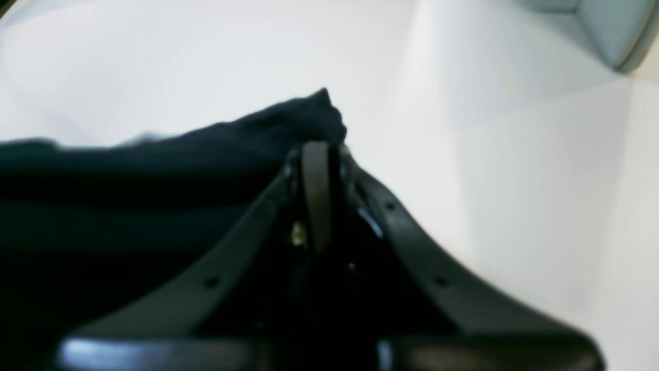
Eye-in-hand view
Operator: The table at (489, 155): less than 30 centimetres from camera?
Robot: yep
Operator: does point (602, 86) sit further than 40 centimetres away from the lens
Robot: nope
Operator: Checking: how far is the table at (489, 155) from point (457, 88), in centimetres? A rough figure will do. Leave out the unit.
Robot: 8
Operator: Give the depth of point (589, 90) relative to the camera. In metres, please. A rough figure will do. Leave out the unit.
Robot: 0.25
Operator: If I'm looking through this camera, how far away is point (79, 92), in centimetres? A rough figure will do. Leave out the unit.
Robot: 30
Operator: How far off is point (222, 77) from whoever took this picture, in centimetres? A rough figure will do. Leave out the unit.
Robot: 30
